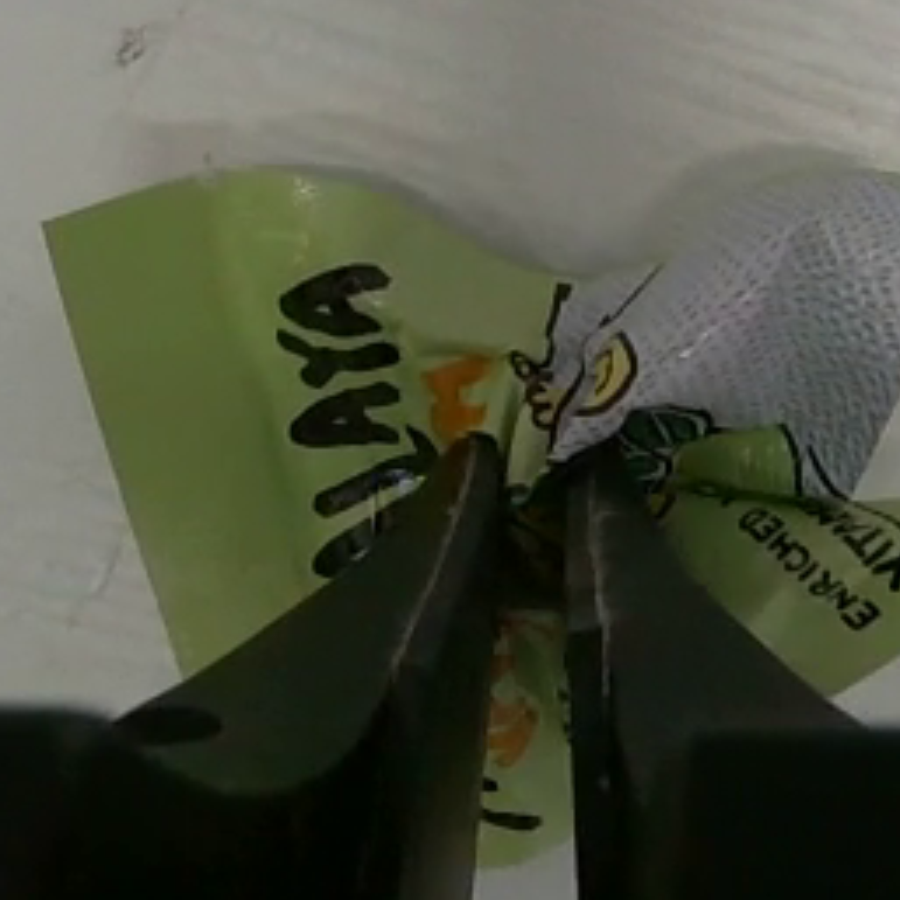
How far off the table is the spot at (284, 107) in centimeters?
0.0 centimetres
